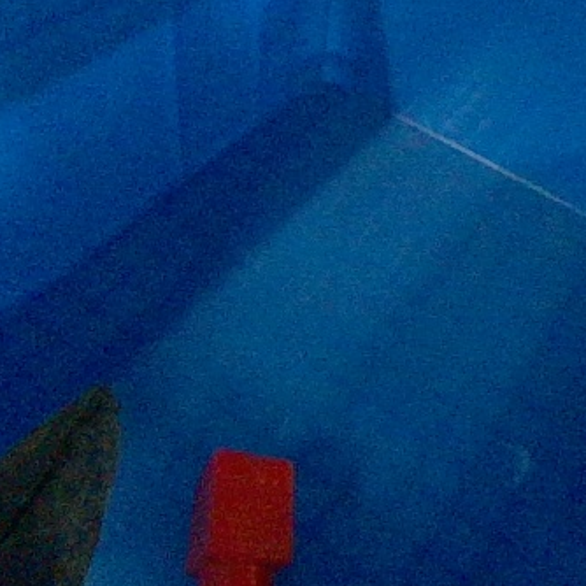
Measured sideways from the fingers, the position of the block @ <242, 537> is 45 mm to the left.
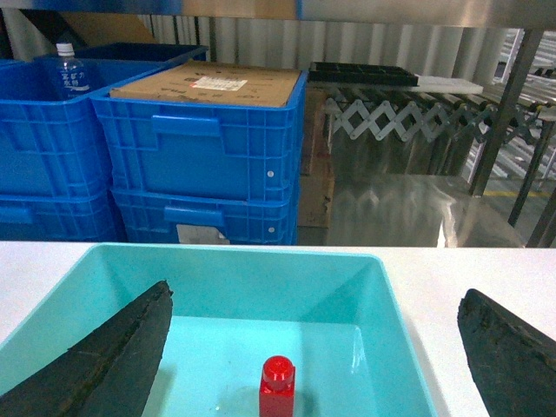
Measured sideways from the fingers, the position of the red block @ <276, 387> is 15 mm to the left.
